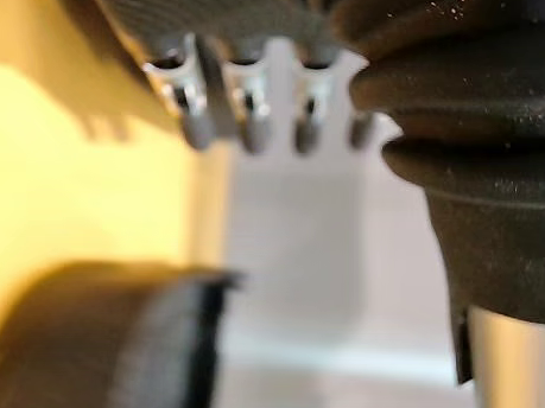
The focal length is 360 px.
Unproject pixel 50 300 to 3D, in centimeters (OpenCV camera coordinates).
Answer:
(-7.4, 3.2, 11.8)

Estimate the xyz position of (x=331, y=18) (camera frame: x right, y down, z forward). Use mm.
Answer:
(11, -35, 70)

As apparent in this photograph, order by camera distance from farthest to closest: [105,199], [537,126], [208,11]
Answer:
[105,199] → [208,11] → [537,126]

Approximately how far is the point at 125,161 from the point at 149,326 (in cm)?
9.8

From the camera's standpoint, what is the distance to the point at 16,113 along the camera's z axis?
0.121m

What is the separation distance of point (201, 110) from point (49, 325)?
0.088 meters

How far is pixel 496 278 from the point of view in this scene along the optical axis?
2.25 inches

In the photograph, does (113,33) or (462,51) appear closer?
(462,51)

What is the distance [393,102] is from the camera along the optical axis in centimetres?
6.2

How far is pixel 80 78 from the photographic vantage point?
15.1 centimetres

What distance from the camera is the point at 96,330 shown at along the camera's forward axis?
11.2 cm

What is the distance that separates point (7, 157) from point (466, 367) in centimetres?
14.2

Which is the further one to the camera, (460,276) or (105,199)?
(105,199)

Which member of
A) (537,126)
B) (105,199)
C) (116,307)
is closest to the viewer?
(537,126)

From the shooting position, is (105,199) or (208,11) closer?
(208,11)

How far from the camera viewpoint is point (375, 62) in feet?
0.212

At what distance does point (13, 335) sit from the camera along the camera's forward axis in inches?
4.32

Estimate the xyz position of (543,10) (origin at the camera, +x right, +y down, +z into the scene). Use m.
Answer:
(0.032, -0.023, 0.045)

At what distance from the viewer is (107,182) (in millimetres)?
169

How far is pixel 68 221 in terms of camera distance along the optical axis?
14.4 cm

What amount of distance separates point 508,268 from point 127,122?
0.581 feet

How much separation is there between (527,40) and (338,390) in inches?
33.02
